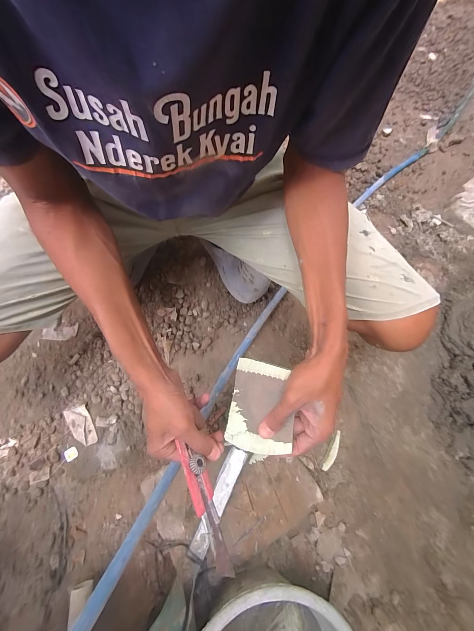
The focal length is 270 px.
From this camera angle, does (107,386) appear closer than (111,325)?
No

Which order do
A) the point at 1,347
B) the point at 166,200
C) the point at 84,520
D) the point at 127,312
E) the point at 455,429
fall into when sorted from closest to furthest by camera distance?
the point at 166,200, the point at 127,312, the point at 1,347, the point at 84,520, the point at 455,429

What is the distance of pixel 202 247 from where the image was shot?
0.723 metres

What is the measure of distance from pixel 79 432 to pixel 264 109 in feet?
2.133

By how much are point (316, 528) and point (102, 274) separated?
589 mm

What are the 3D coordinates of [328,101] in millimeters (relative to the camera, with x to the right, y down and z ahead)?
(82, -191, 237)

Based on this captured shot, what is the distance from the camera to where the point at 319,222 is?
0.333 m

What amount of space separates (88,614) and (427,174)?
1237mm

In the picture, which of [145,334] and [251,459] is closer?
[145,334]

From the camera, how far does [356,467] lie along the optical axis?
558 millimetres

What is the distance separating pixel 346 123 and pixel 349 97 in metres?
0.029

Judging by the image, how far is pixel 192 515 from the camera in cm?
46.3

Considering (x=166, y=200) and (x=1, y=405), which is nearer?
(x=166, y=200)

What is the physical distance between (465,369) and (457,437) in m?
0.151

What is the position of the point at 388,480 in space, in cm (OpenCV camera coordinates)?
(31.5, 34.5, 55.3)

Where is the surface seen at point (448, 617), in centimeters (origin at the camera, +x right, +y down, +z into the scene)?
(39.7, 56.5, 49.7)

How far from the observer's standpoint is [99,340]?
63.3 centimetres

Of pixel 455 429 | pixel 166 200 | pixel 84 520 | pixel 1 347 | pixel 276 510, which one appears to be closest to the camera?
pixel 166 200

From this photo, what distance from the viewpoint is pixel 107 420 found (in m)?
0.577

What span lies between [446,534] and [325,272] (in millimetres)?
643

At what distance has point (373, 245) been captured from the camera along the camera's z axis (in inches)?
14.79

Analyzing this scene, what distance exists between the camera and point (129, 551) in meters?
0.317

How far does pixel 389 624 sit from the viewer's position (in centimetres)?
47.8
